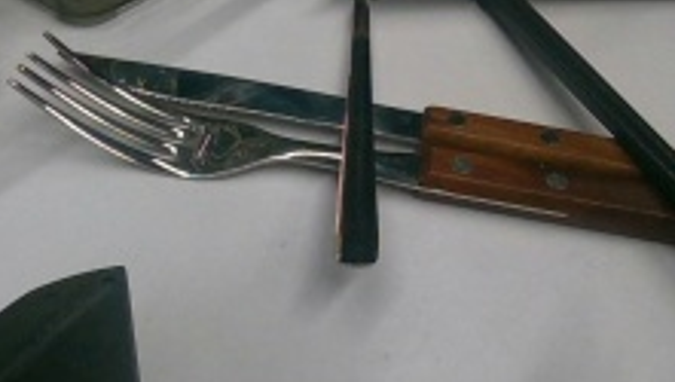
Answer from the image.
**Question:** From where the camera is, is the surface at (664,99) the more distant one compared to the surface at (138,258)? Reply YES or NO.
**Answer:** YES

**Question:** What depth does the camera see the surface at (532,129) at? Give it in mm.
**Answer:** 190 millimetres

**Question:** I'd like the distance from the camera to the surface at (245,132). Give it in mm.
**Answer:** 190 millimetres

**Question:** How far off is the fork located at (193,142) from whoever took this picture? Give it in mm.
**Answer:** 187 millimetres

